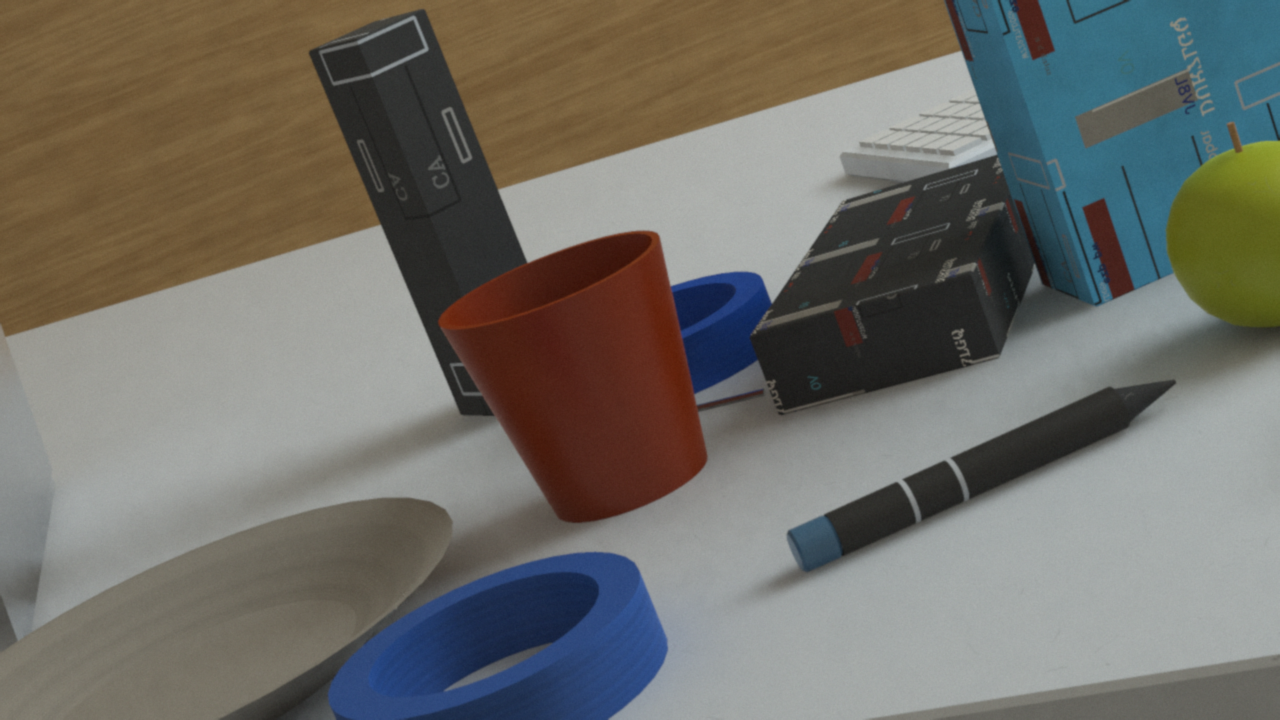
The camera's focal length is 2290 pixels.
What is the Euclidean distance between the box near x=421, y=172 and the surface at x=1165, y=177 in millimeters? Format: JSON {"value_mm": 324}
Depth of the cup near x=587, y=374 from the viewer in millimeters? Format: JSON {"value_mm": 814}
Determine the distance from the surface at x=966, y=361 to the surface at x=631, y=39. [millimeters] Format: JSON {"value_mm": 2915}
